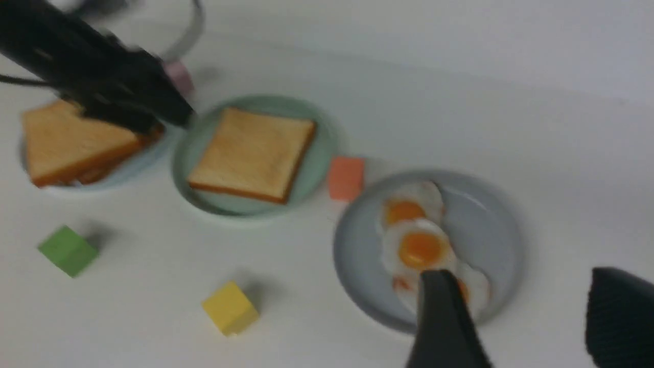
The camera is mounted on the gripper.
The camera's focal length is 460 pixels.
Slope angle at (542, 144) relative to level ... 0 degrees
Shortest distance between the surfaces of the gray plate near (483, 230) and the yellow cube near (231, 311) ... 8.4 centimeters
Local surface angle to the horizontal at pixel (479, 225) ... 4 degrees
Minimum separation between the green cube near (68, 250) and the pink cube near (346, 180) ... 25.0 centimeters
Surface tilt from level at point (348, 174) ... 4 degrees
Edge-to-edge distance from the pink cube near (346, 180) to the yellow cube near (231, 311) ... 14.0 centimeters
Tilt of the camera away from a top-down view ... 36 degrees
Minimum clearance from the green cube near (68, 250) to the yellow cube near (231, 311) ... 14.9 centimeters
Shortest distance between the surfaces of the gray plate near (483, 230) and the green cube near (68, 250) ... 24.8 centimeters
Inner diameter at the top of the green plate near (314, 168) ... 17.5 centimeters
